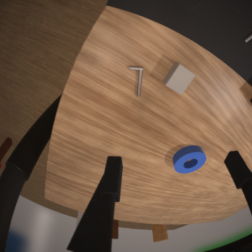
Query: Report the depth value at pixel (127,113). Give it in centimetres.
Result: 21.0 cm
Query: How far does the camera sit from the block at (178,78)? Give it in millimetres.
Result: 155 mm
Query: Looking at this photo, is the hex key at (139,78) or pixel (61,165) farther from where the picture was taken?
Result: pixel (61,165)
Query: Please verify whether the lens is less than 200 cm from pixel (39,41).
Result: yes
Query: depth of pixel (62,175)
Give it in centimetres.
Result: 32.6 cm
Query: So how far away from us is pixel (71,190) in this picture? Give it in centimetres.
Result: 37.7 cm
